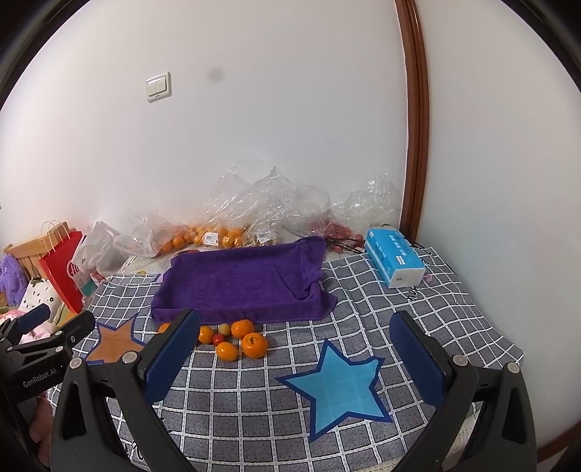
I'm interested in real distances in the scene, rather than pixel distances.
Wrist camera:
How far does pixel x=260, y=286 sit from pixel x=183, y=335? 0.388 m
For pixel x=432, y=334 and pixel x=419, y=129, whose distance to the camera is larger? Pixel x=419, y=129
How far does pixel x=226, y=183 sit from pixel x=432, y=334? 0.599 m
